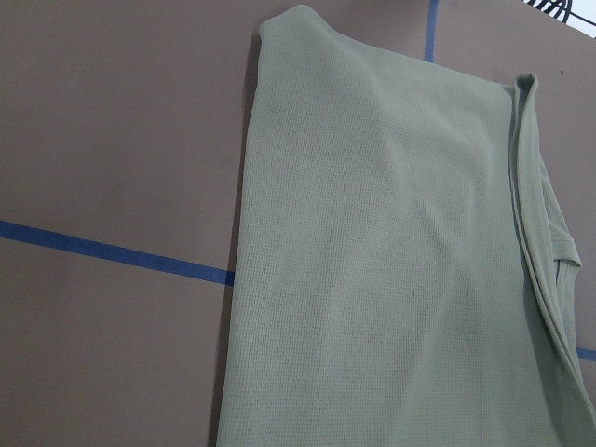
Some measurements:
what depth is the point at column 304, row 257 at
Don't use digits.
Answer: Thirty-three centimetres.
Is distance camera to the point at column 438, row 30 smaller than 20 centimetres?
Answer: No.
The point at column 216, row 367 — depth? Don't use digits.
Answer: Twenty-nine centimetres.
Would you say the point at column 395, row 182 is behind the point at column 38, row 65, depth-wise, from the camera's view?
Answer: Yes.
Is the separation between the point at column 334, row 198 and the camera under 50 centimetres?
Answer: Yes.
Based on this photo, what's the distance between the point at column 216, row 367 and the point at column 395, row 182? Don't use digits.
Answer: Twenty-one centimetres.
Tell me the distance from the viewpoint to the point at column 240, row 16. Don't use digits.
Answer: Thirty-seven centimetres.
